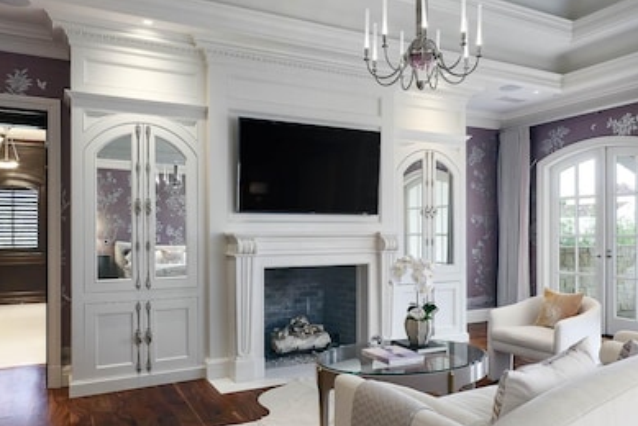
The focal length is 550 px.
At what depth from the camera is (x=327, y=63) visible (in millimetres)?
4837

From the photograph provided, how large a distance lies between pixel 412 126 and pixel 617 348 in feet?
10.9

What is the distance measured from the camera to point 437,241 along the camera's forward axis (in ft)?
18.2

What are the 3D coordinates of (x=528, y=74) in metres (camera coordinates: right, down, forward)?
(2.11, -1.39, 5.56)

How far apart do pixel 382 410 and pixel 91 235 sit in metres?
3.00

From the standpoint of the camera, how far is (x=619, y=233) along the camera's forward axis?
5917 millimetres

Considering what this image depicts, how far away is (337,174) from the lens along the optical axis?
4883 mm

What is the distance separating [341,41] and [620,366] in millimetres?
3625

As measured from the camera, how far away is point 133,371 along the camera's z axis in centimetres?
422

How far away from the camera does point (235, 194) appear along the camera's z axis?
4525 mm

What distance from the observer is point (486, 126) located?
23.5 ft

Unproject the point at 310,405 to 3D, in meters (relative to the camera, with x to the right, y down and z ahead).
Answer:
(-0.05, 1.32, 3.74)

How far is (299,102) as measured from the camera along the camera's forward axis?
477cm

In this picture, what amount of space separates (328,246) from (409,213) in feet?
3.58

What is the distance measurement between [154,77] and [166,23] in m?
0.46

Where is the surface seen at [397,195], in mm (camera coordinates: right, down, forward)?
(764, -161, 5328)

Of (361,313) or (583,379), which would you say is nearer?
(583,379)

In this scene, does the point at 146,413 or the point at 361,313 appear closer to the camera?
the point at 146,413

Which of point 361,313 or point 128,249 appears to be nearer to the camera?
point 128,249

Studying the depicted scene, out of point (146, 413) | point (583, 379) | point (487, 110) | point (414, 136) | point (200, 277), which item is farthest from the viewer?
point (487, 110)

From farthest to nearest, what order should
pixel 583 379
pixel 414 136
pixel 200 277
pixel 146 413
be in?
pixel 414 136 → pixel 200 277 → pixel 146 413 → pixel 583 379

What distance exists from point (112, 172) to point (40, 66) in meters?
1.02

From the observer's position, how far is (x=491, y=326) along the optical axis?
439 cm
